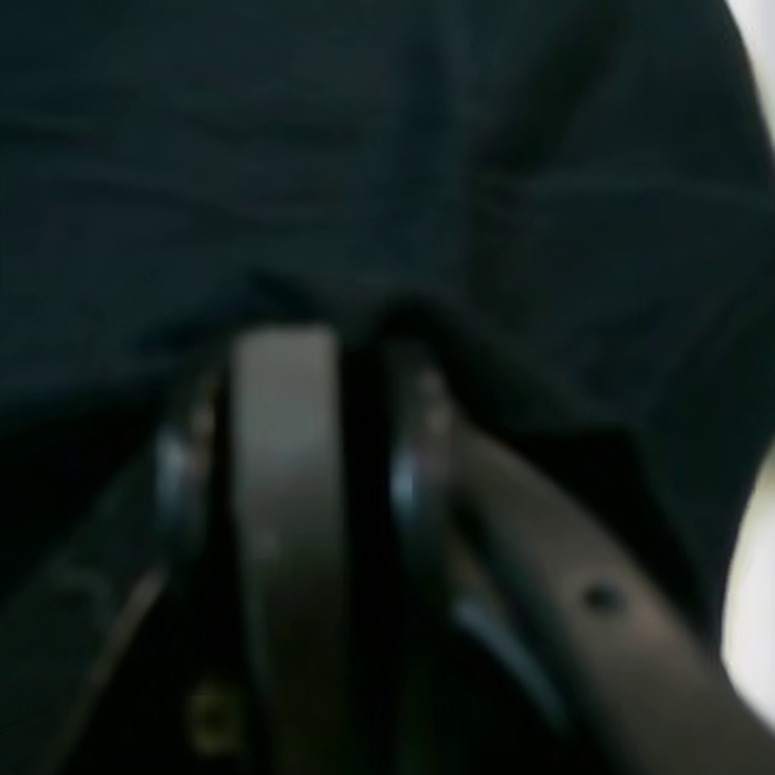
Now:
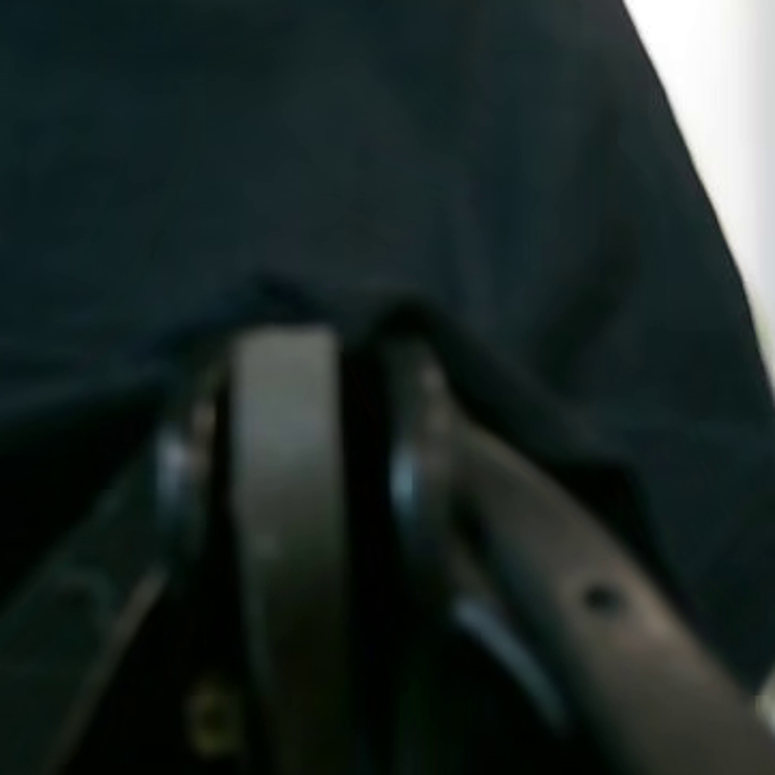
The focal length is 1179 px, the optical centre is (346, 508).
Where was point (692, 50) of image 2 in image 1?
out of view
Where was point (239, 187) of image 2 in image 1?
out of view
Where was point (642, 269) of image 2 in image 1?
[633, 24]
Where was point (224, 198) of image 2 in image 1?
out of view
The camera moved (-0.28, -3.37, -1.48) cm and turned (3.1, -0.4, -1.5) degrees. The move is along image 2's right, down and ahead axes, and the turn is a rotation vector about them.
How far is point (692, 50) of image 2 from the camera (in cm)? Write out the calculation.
Same point in image 1: out of view, so can't triangulate
Depth by eye ≈ 31.1 cm
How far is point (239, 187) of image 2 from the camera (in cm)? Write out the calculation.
Same point in image 1: out of view, so can't triangulate
Depth by eye ≈ 27.2 cm
